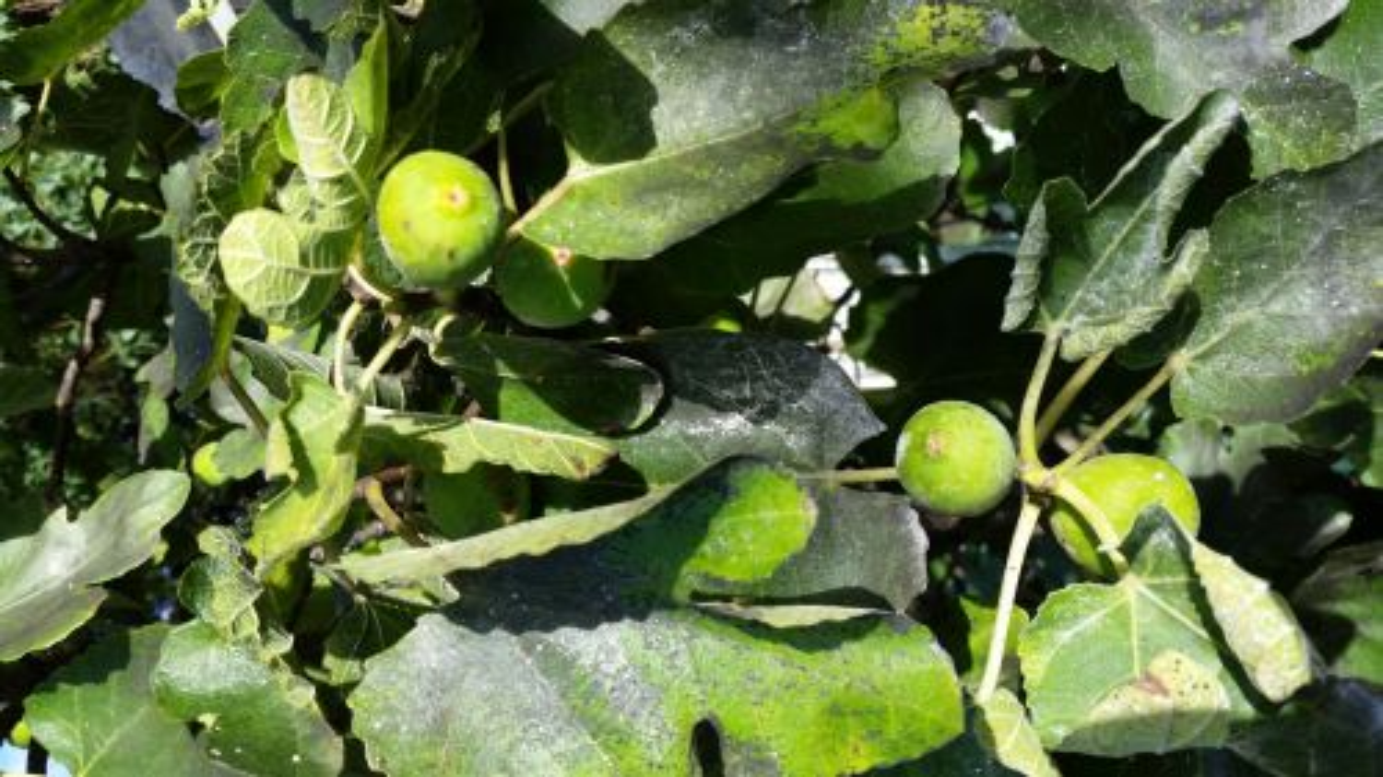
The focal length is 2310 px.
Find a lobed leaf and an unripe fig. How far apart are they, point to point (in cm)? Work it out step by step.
Lobed leaf: pixel (1116, 241), depth ≈ 57.1 cm
Unripe fig: pixel (1121, 504), depth ≈ 56.0 cm
Gap across the image ≈ 6.4 cm
Depth gap = 57.1 - 56.0 = 1.1 cm
Straight-line distance = √(gap across the image² + depth gap²) = √(6.4² + 1.1²) = 6.5 cm
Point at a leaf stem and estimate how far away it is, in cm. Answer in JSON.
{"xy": [1008, 598], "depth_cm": 56.0}
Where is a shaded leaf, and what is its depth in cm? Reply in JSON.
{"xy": [656, 659], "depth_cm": 55.9}
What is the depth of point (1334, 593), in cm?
59.8
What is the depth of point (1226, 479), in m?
0.683
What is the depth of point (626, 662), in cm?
56.2
